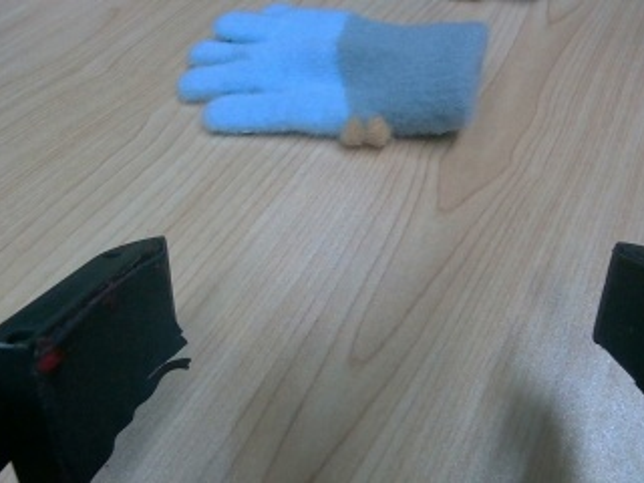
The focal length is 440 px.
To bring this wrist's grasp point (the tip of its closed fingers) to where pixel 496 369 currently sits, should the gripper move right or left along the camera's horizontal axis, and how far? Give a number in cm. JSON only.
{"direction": "right", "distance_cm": 3.0}

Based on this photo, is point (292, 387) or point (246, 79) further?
point (246, 79)

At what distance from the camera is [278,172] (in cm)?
16.2

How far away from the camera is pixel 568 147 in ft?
0.500

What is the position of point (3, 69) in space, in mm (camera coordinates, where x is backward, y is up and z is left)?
(-229, 88, 162)

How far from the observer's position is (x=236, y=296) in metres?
0.133

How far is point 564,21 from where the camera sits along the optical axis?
200 mm

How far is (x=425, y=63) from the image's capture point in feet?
0.520

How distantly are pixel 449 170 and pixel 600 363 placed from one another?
0.252ft

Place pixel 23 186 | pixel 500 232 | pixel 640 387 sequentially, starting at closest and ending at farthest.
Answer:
pixel 640 387
pixel 500 232
pixel 23 186

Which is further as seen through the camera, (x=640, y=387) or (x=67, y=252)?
(x=67, y=252)

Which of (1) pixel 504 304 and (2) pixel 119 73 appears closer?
(1) pixel 504 304

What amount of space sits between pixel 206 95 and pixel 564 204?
148 mm

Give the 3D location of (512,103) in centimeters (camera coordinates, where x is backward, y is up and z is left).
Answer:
(-17.0, 5.5, -7.6)

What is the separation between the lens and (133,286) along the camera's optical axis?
0.078m

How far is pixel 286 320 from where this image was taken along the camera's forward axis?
12.6 cm

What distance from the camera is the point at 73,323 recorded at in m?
0.064

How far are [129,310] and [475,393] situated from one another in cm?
8.2

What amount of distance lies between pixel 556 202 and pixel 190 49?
18.3 centimetres

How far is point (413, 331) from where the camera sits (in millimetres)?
119

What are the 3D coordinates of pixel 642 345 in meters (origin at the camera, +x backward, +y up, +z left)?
(-0.074, -0.019, -0.057)

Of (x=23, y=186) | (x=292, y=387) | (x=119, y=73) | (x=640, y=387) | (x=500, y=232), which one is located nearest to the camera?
(x=640, y=387)

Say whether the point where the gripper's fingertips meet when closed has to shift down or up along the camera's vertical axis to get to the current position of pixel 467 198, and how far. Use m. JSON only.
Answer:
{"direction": "up", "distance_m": 0.022}

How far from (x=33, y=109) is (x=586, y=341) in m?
0.238

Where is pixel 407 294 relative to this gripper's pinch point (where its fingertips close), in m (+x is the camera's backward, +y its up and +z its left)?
(-0.013, -0.008, -0.010)

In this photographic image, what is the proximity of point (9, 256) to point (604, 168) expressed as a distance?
206mm

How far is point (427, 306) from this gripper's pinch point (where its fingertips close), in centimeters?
2.1
